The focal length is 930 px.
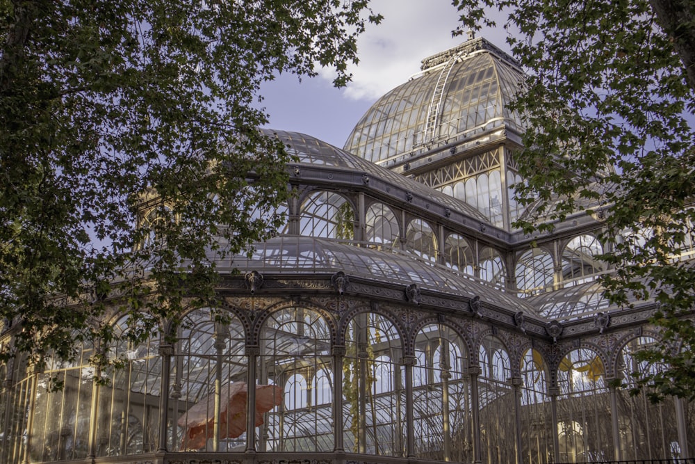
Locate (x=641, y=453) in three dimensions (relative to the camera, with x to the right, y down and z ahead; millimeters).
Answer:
(10231, 7707, 32344)

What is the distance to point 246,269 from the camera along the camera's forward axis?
28.2m

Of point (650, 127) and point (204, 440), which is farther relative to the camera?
point (204, 440)

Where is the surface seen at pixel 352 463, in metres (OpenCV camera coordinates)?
(0.15, 6.47, 26.02)

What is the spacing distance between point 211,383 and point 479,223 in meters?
18.5

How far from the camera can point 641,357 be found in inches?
739

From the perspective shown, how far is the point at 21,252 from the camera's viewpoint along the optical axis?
19.6 metres

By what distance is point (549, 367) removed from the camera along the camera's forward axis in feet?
115

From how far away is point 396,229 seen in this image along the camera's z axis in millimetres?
37844

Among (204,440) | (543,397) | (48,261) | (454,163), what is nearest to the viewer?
(48,261)

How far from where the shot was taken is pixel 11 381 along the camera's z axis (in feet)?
97.6

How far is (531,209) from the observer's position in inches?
1768

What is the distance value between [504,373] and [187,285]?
1167 cm

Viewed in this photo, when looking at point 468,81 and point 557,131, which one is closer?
point 557,131

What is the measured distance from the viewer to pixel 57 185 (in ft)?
67.7

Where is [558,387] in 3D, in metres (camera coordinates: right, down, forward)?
(7.86, 5.80, 34.69)

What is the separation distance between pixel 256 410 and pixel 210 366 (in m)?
1.84

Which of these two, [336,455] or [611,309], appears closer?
[336,455]

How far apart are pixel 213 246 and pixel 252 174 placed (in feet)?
38.5

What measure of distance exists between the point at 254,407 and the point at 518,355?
35.8 feet

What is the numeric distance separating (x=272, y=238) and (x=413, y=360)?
6299 millimetres

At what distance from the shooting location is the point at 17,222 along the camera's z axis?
21250mm

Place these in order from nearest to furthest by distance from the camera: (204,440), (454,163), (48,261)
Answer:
(48,261)
(204,440)
(454,163)
